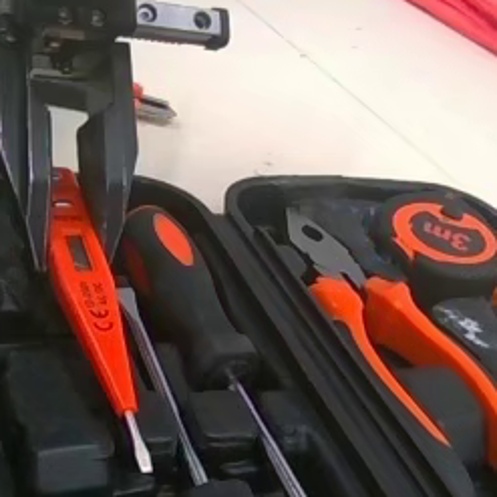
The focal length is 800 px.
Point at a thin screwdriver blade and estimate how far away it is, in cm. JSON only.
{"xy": [129, 417], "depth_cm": 22.1}
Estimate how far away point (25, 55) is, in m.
0.24
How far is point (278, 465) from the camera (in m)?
0.23
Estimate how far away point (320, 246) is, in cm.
32.4
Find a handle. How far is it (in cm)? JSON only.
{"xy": [166, 266], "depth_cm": 27.5}
